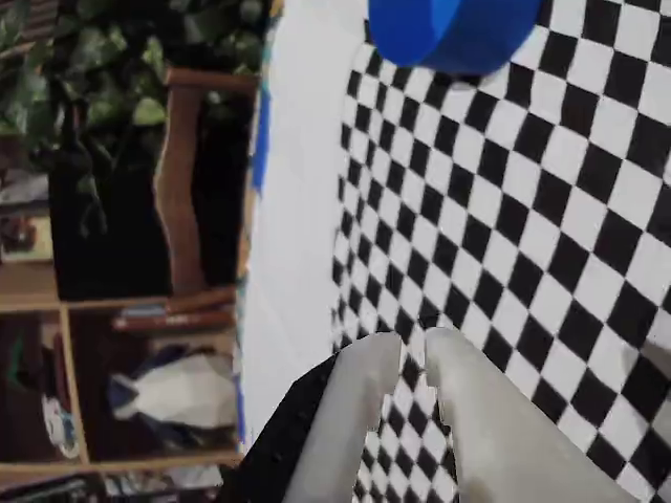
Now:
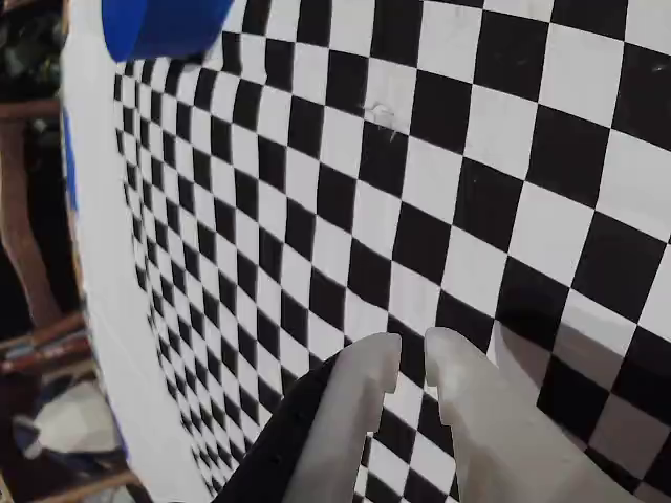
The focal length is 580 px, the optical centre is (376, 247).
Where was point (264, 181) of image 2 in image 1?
[537, 212]
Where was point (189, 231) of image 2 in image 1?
[425, 239]
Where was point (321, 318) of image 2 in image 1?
[567, 348]
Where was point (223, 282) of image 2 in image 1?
[455, 295]
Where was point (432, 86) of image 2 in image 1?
out of view
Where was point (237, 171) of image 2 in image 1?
[506, 196]
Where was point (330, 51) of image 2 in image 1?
[639, 115]
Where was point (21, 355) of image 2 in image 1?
[139, 316]
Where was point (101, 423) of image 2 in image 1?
[209, 398]
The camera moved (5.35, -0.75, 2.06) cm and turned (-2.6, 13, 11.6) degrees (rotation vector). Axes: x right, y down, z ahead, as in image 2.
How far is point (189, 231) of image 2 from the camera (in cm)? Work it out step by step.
Same point in image 1: (425, 239)
Lens distortion: too large to triangulate
Depth by eye ≈ 29.9 cm
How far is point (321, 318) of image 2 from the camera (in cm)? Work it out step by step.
Same point in image 1: (567, 348)
Lens distortion: too large to triangulate
Depth by eye ≈ 21.8 cm
